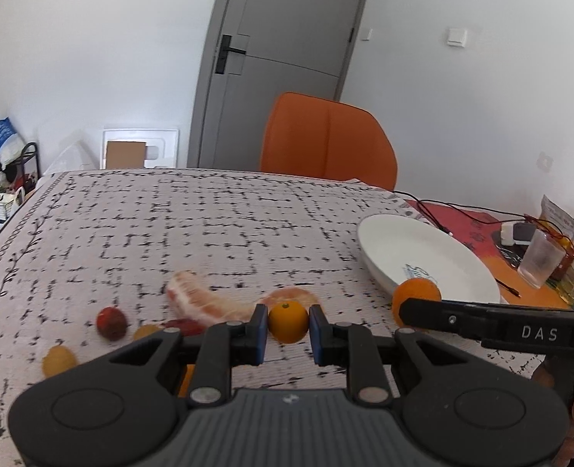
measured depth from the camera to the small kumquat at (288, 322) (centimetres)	13.7
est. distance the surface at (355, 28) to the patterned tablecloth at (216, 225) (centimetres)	180.3
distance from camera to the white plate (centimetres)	37.7
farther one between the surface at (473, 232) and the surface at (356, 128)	surface at (356, 128)
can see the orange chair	yes
